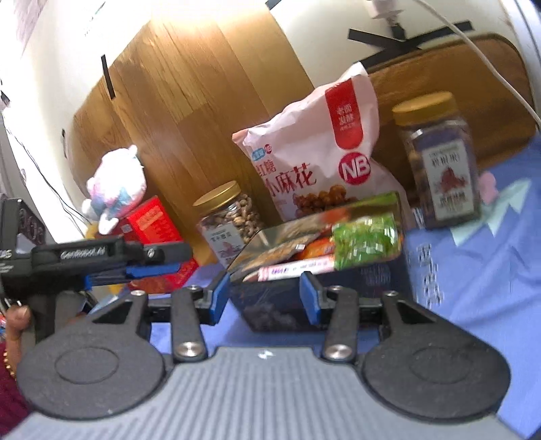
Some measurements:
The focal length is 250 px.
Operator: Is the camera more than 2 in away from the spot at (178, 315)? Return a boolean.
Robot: True
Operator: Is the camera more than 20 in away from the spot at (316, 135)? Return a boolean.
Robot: False
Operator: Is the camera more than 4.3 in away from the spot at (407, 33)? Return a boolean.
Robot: True
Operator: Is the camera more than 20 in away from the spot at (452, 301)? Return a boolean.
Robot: False
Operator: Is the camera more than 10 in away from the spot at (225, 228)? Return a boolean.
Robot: True
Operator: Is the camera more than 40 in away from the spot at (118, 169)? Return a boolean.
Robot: False
